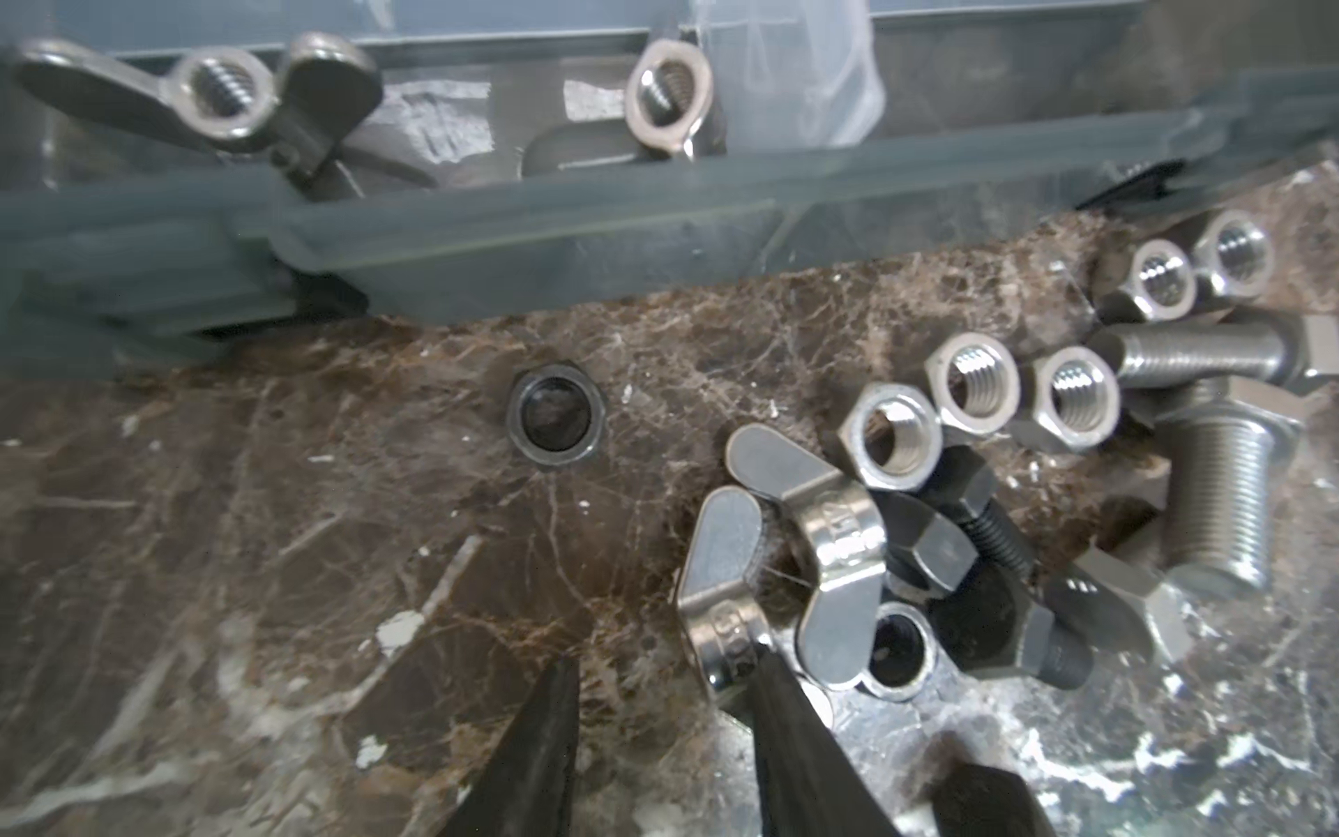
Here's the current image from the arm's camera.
> Need depth of the hex nut seen at (1067, 420) from the camera.
A) 123 mm
B) 194 mm
A
> is the hex nut seen at (1067, 420) thinner than 60 mm across
A) No
B) Yes
B
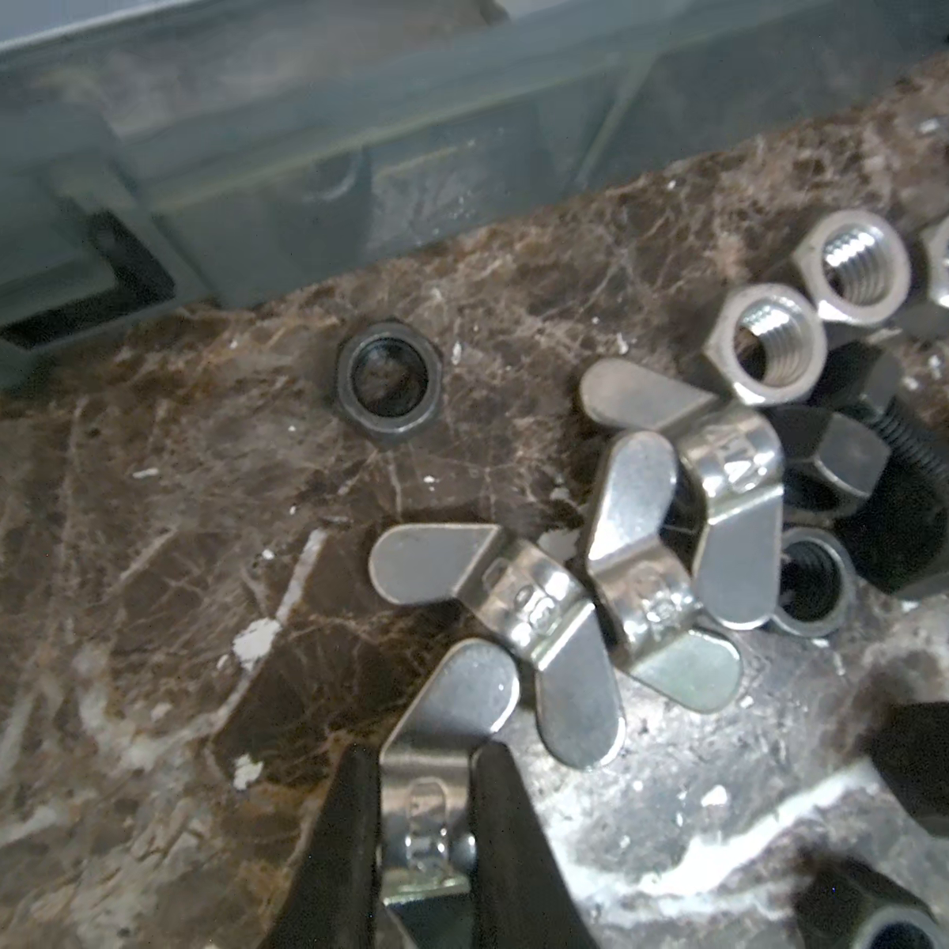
> Need depth of the hex nut seen at (769, 347) from the camera.
A) 116 mm
B) 184 mm
A
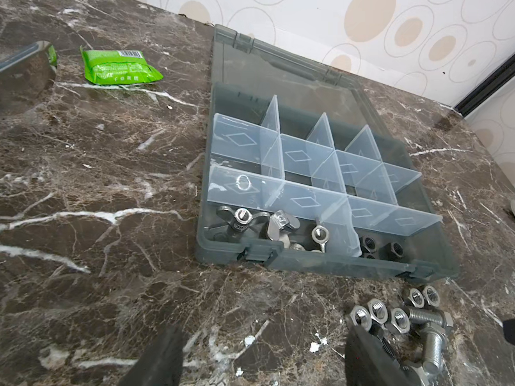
> Need depth of the small green foil packet from the camera.
A) 633 mm
B) 303 mm
C) 145 mm
B
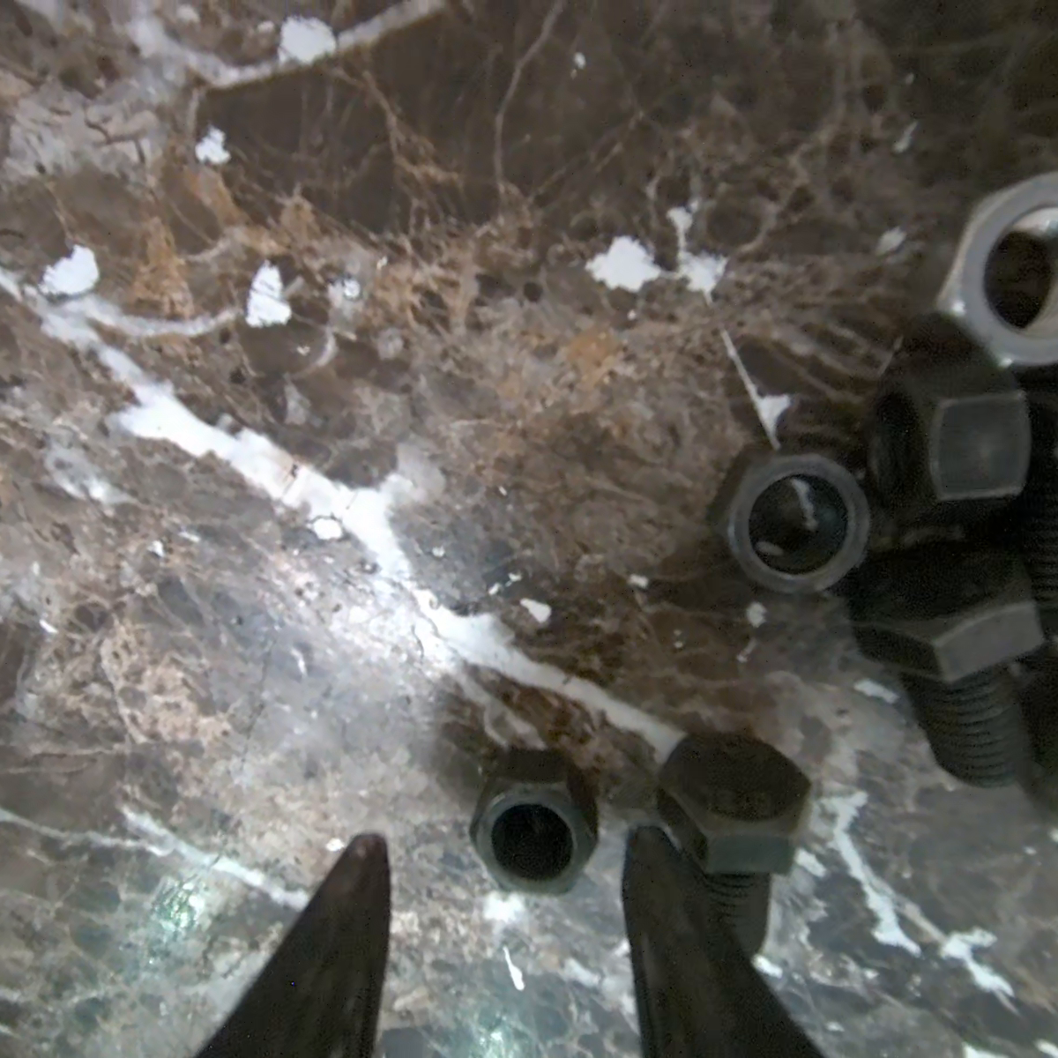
> Need depth of the short black hex-head bolt seen at (942, 600) from the camera.
A) 39 mm
B) 83 mm
C) 9 mm
D) 19 mm
B
